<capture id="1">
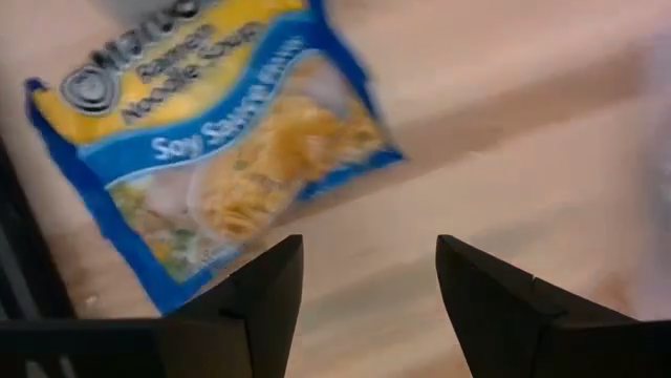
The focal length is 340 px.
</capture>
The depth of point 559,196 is 197 millimetres.
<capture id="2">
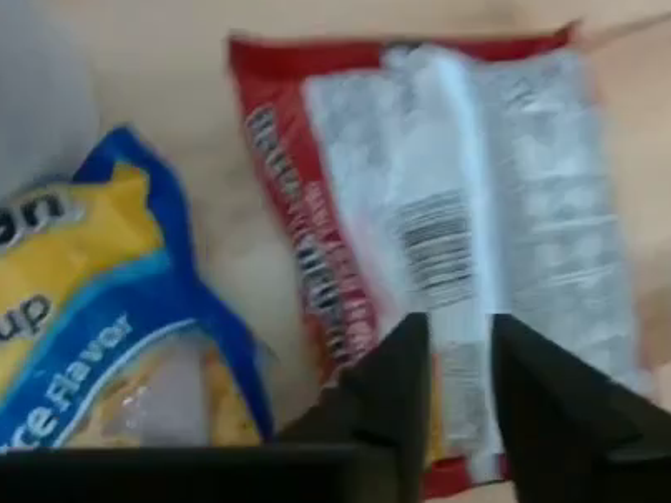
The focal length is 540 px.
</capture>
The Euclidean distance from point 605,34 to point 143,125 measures 184 millimetres.
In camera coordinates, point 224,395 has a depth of 143 millimetres.
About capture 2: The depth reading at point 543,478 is 71 millimetres.
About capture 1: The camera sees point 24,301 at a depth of 164 millimetres.
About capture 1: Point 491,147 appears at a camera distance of 194 millimetres.
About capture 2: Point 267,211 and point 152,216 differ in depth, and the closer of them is point 152,216.
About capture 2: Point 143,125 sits 189 millimetres from the camera.
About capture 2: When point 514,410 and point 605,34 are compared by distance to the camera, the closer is point 514,410.
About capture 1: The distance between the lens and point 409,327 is 188 millimetres.
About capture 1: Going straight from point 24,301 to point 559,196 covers 289 millimetres.
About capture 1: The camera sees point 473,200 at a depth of 192 millimetres.
